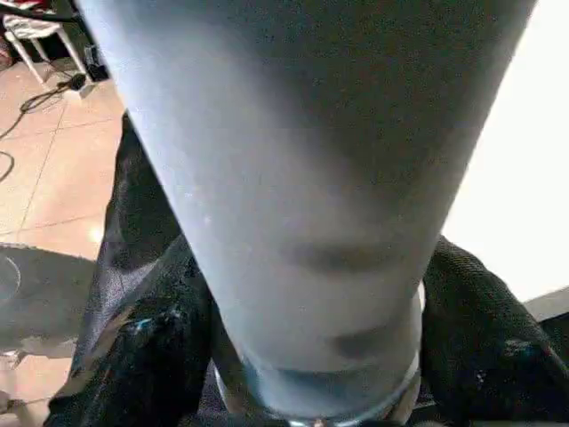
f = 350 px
Need the closer of the spot at pixel (332,22) and the spot at pixel (336,352) to the camera.
the spot at pixel (332,22)
Which of the tube seen at (302,205) and the spot at pixel (347,407) is at the greater distance from the camera?
the spot at pixel (347,407)
Give me the depth of the spot at pixel (356,349). Roughly is fine.
7 centimetres
What's the straight distance from the tube seen at (302,205) over to the spot at pixel (347,407)? Roughly is fine.
6 centimetres
